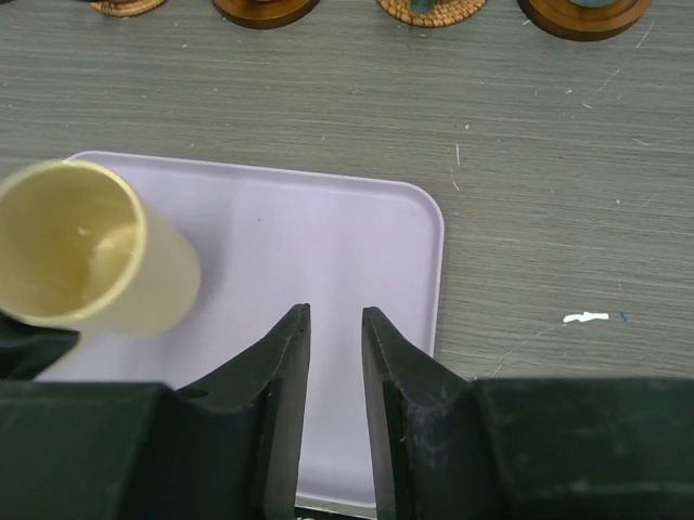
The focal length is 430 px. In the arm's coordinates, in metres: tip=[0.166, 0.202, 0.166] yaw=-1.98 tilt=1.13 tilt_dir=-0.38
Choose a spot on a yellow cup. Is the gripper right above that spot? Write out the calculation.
Yellow cup: pixel (92, 262)
Going straight down, the gripper lands at: (356, 344)
Gap right in the image ≈ -0.158 m
Gap up in the image ≈ 0.047 m
Image right, in the arm's axes = (cos(yaw), sin(yaw)) = (cos(-1.98), sin(-1.98)) = (-0.398, -0.917)
Image up, in the arm's axes = (-sin(yaw), cos(yaw)) = (0.917, -0.398)
Move = gap right * image right + gap up * image up = -0.158 * (-0.398, -0.917) + 0.047 * (0.917, -0.398) = (0.106, 0.126) m
New position = tip + move = (0.166, 0.202) + (0.106, 0.126) = (0.272, 0.328) m
Length of the move = sqrt(0.106^2 + 0.126^2) = 0.165 m
Lined up (within 0.02 m)? 0.165 >= 0.02, so no
